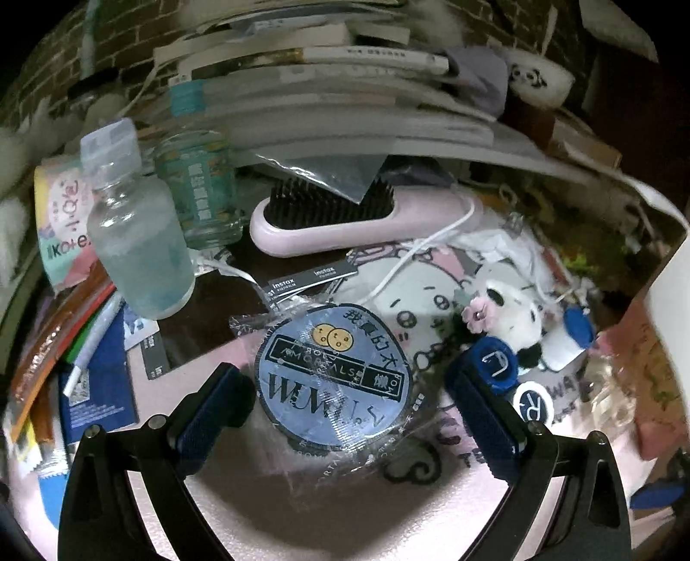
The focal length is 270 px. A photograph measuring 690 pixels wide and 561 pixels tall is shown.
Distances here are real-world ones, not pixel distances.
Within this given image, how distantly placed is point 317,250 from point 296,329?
0.213 ft

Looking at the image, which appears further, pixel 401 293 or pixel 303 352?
pixel 401 293

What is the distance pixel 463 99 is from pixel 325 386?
12.07 inches

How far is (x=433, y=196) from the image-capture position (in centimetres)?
19.0

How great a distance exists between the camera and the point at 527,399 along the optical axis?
97 millimetres

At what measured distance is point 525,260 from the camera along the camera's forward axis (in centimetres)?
20.2

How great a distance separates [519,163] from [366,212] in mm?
156

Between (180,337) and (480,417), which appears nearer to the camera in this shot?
(480,417)

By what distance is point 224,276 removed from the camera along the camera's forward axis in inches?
6.01

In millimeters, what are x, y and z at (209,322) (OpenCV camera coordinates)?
(-74, 15, 132)

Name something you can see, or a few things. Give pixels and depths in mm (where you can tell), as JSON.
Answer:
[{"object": "white cable", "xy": [399, 264]}, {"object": "round blue badge", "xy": [334, 380], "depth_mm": 104}, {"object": "pink mat", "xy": [328, 509], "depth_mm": 83}, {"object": "green-labelled bottle", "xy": [203, 194], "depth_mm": 149}, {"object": "pink hairbrush", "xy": [358, 225], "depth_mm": 164}, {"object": "Kotex pack", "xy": [61, 225]}]

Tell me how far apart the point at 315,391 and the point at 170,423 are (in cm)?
5.7

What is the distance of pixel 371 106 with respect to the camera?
161 mm

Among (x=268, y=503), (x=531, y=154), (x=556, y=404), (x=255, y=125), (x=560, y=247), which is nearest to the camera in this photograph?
(x=268, y=503)

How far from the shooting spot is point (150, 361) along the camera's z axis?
0.361 ft

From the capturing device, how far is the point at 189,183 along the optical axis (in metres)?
0.14

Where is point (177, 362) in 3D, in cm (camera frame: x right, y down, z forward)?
(-8.6, 3.5, 11.4)

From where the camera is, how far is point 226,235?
16.9 cm
